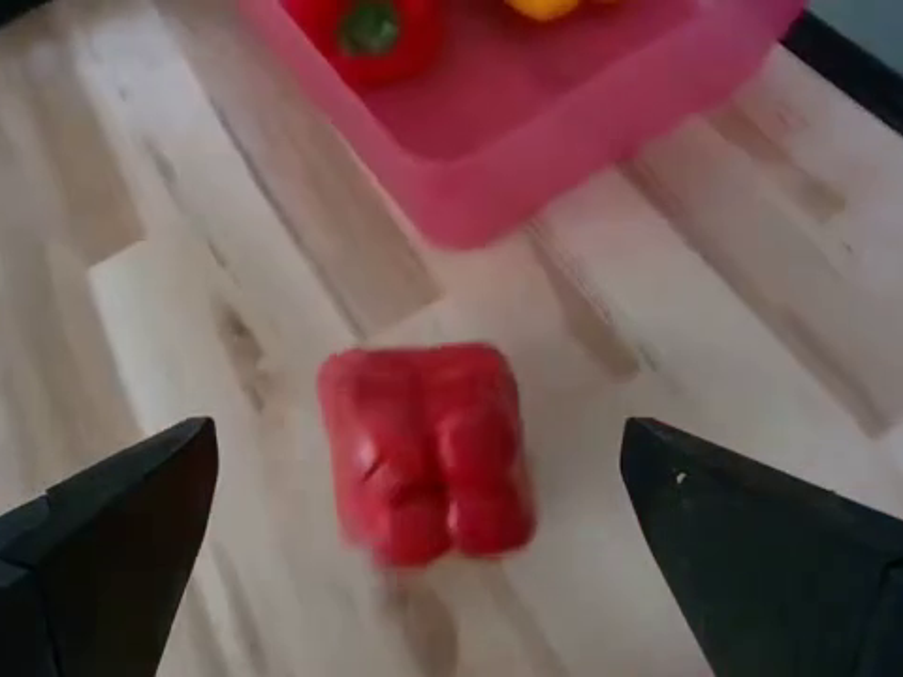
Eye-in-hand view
Tell me if the red pepper at (424, 420) is wider than 79 millimetres. Yes or no? no
Checking: how far is the red pepper at (424, 420) from my camera right now, in millimeters? ~153 millimetres
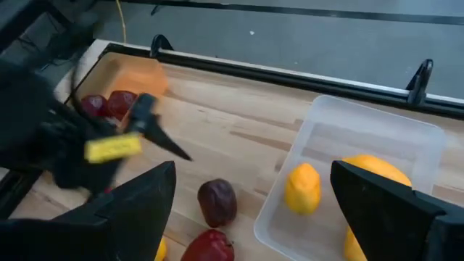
Tell me if the fruit at (216, 198) is wider than 29 millimetres. Yes or no? yes
Checking: how far is the fruit at (216, 198) from my camera right now, in millimeters? ~370 millimetres
